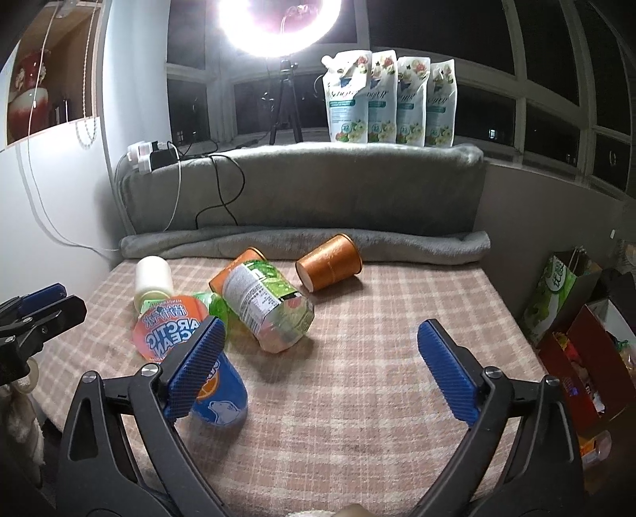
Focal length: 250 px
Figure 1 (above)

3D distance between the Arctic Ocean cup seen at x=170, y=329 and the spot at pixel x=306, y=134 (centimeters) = 115.4
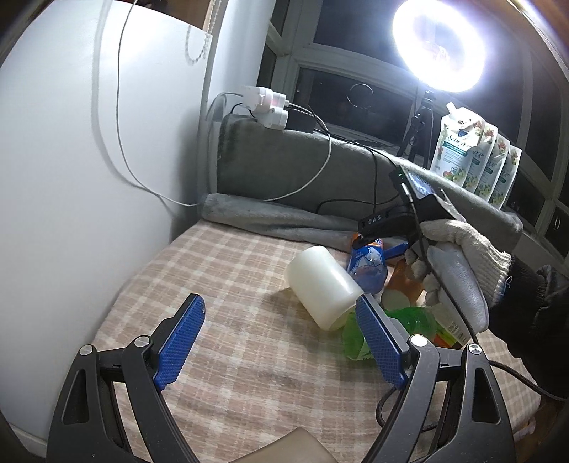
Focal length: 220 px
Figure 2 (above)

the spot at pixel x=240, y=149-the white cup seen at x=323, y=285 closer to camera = white cup seen at x=323, y=285
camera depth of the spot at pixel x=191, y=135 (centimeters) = 39.1
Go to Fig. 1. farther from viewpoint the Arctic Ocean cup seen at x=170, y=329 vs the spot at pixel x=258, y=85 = spot at pixel x=258, y=85
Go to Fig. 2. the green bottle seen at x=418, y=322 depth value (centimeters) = 21.4
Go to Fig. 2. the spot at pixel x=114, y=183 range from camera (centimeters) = 23.4
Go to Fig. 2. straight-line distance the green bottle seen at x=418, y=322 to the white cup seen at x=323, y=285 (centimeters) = 13.2
